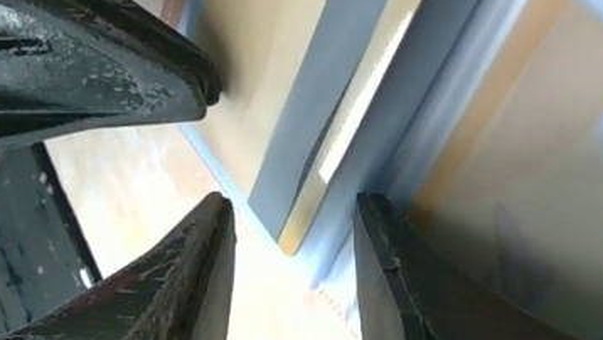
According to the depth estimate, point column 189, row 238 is 11.7 cm from the camera.
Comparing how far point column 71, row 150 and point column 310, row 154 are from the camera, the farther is point column 71, row 150.
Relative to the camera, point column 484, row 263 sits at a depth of 13.0 cm.
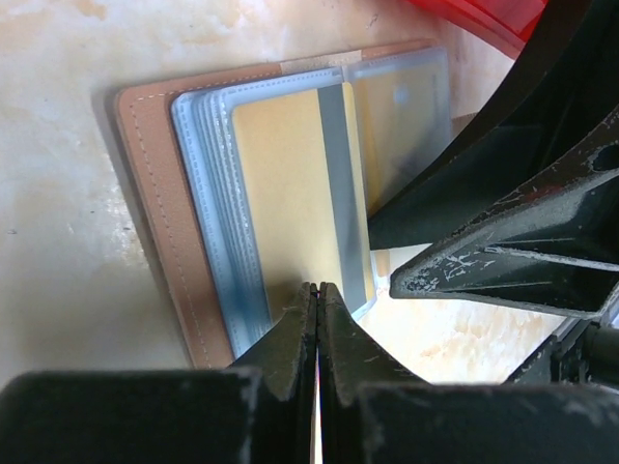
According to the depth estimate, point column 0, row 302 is 10.2 cm from the camera.
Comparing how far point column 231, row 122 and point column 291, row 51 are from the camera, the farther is point column 291, row 51.
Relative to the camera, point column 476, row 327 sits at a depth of 28.4 cm.
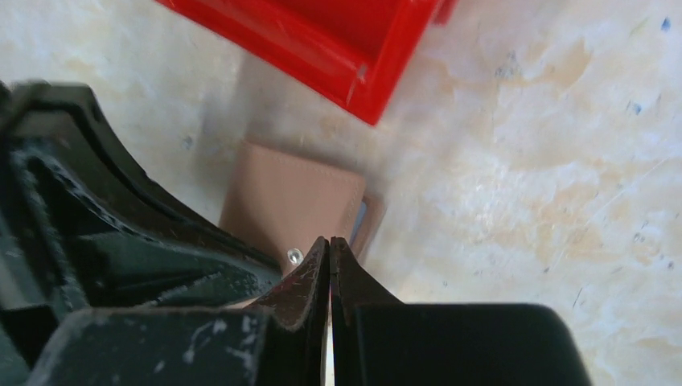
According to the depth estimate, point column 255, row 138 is 19.0 cm from the camera.
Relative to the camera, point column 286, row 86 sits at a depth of 18.1 cm.
